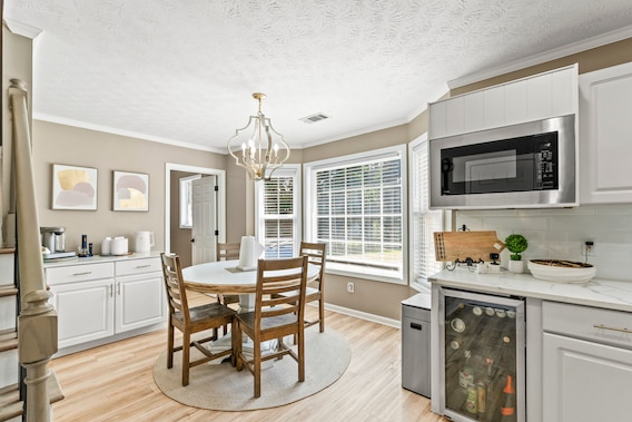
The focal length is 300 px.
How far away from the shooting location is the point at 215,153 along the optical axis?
4.89 metres

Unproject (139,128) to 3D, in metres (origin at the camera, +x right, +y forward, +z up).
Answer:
(-2.21, 3.78, 1.02)

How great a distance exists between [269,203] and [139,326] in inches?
92.8

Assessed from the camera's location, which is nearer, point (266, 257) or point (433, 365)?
point (433, 365)

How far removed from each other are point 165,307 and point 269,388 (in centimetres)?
195

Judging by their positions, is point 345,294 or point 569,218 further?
point 345,294

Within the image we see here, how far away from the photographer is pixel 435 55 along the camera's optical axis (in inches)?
86.5

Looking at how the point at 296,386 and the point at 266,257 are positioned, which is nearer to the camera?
the point at 296,386

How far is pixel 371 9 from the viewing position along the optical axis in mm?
1710

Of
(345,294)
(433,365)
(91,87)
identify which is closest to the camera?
(433,365)

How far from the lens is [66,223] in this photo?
3340 mm

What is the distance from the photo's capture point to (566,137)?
1.80m

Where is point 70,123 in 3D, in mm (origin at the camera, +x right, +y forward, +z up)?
(-2765, 3395, 985)

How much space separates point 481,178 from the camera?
2.10 metres

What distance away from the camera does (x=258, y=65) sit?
2296 millimetres

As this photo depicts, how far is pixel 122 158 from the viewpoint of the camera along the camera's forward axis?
382 cm

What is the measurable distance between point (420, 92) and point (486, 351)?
87.4 inches

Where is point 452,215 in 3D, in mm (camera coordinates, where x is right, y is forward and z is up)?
(1168, 2596, -42)

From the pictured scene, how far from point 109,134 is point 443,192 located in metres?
3.86

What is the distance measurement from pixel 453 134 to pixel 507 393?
1.71m

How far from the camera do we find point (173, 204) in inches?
236

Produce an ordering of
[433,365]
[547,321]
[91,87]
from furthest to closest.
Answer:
[91,87]
[433,365]
[547,321]

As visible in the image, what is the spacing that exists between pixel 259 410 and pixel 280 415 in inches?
6.4
